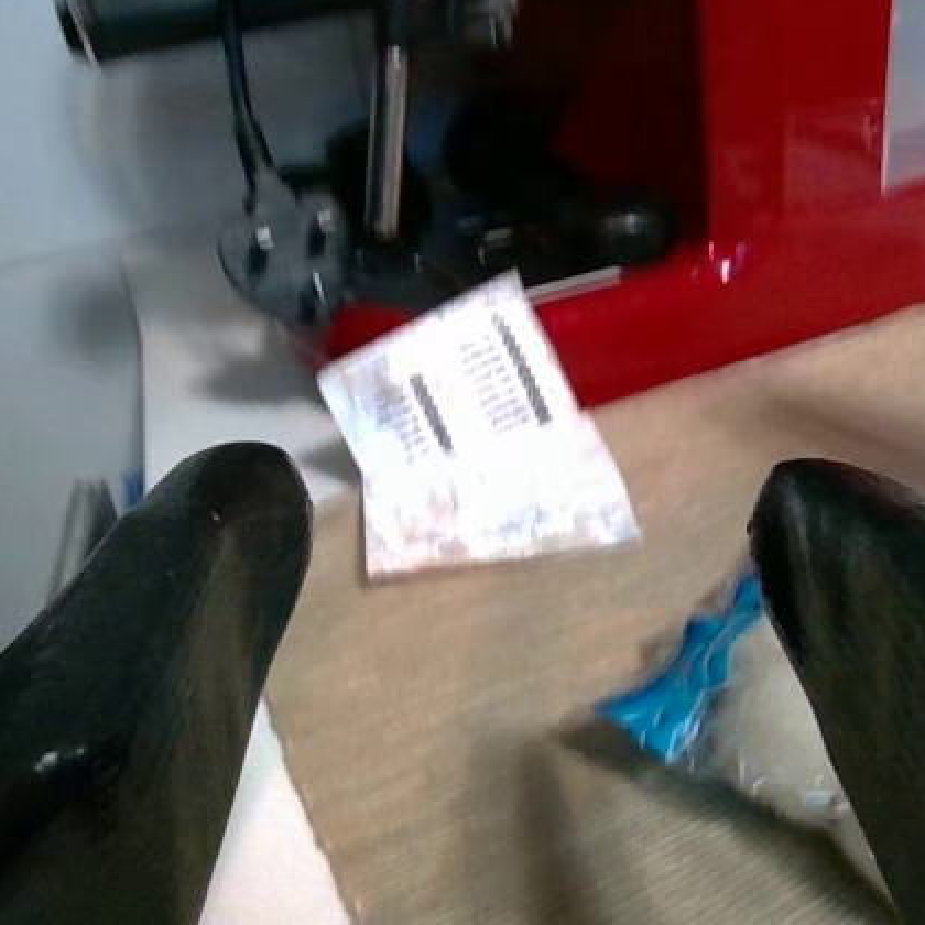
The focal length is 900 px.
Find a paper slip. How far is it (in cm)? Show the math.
Position in the image: (481, 456)
Endpoints: (358, 463), (575, 406)
Span in pixels = sqrt((575 - 358)**2 + (463 - 406)**2) = 224 px
Actual span ~ 7.4 cm
Depth = focal length * actual span / span in pixels = 900 * 7.4 / 224 = 29.7 cm
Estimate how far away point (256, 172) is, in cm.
31.8
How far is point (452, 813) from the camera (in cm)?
17.5
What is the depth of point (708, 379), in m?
0.322
